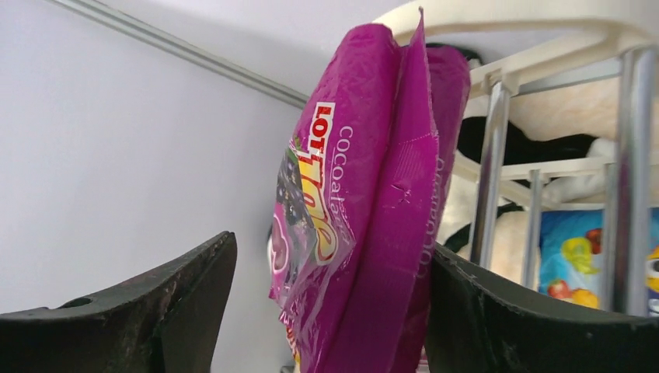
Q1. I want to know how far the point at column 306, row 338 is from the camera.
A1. That's 10.5 cm.

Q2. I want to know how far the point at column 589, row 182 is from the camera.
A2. That's 41.3 cm.

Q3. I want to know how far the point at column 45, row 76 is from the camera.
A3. That's 65.1 cm.

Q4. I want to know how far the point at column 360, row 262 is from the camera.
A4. That's 10.4 cm.

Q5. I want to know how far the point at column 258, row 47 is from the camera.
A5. That's 71.8 cm.

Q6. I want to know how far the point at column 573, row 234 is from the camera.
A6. That's 37.6 cm.

